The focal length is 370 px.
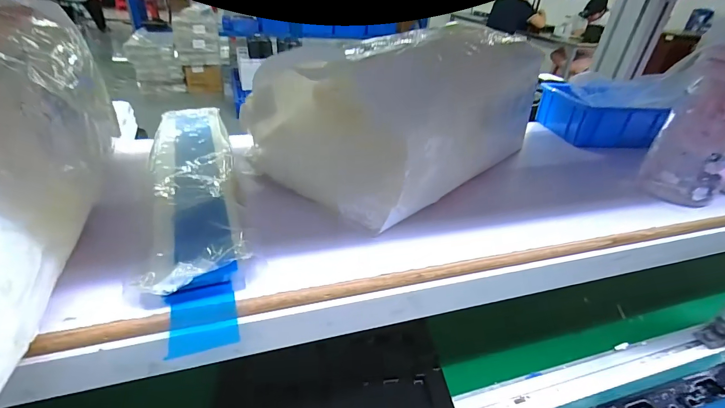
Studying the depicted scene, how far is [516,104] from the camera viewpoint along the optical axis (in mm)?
446

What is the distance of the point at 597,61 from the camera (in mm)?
674

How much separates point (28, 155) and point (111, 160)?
116mm

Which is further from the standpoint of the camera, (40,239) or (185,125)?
(185,125)

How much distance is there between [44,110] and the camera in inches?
9.81

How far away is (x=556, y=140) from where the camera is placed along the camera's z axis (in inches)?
22.34

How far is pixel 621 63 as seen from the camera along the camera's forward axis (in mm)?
635

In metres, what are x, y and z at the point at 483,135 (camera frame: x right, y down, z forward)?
(0.132, -0.075, 0.401)

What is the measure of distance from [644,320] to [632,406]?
0.730 ft

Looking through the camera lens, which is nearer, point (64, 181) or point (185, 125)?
point (64, 181)

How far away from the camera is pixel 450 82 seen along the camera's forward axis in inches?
12.60

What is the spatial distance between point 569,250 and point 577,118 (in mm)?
285

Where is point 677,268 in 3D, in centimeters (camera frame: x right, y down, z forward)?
(47.8, 9.9, 55.5)

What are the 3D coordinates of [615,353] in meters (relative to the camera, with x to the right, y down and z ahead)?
(0.359, 0.212, 0.518)

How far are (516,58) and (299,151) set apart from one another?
25.1cm

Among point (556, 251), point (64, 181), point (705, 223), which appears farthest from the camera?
point (705, 223)

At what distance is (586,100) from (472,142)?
319mm

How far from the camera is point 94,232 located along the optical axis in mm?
330

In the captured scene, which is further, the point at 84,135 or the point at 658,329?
the point at 658,329

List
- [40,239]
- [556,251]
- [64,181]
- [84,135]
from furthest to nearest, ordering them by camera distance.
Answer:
[556,251], [84,135], [64,181], [40,239]

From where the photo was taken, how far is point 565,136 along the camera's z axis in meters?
0.56

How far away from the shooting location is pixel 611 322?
594 millimetres

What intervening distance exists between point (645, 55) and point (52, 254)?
0.83 metres
